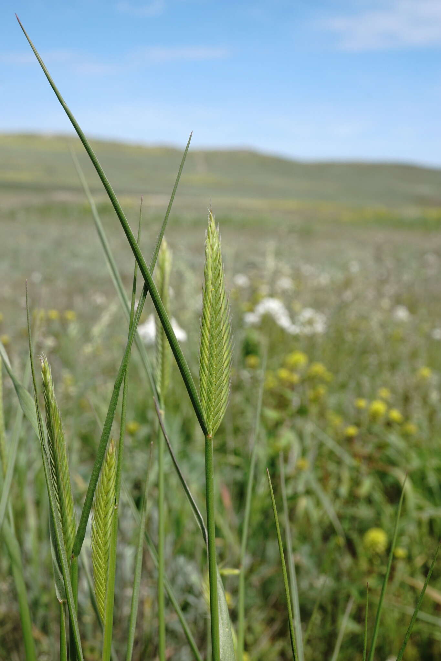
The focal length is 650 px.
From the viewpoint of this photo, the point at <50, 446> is 19.9 centimetres away.
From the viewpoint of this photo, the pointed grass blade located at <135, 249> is 18.7 centimetres away.
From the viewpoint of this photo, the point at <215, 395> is 19.7 centimetres away.
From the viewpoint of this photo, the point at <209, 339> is 19.4 centimetres away.
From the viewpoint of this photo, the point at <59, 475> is 20.2 centimetres away.
